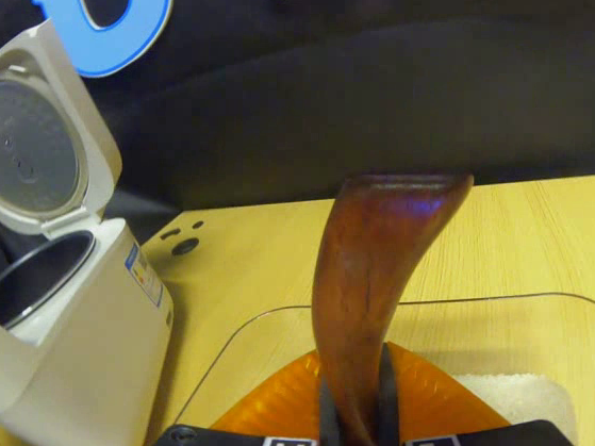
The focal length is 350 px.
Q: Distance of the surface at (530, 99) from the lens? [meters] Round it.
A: 0.31 meters
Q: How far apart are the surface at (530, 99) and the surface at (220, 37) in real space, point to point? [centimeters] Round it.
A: 39 centimeters
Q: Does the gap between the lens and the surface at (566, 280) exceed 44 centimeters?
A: Nope
